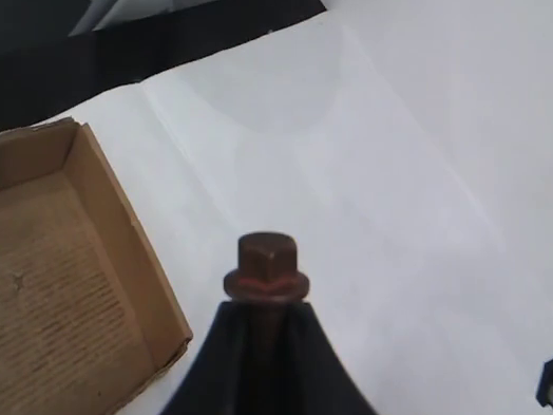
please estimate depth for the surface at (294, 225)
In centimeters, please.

The camera is 48.4 cm from the surface at (294, 225).

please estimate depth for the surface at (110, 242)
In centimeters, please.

The camera is 36.3 cm from the surface at (110, 242).

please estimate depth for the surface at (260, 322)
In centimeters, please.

The camera is 10.6 cm from the surface at (260, 322).

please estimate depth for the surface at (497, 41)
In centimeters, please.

The camera is 48.9 cm from the surface at (497, 41).

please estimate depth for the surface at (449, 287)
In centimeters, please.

The camera is 53.6 cm from the surface at (449, 287).

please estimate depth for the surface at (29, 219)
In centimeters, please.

The camera is 36.0 cm from the surface at (29, 219).

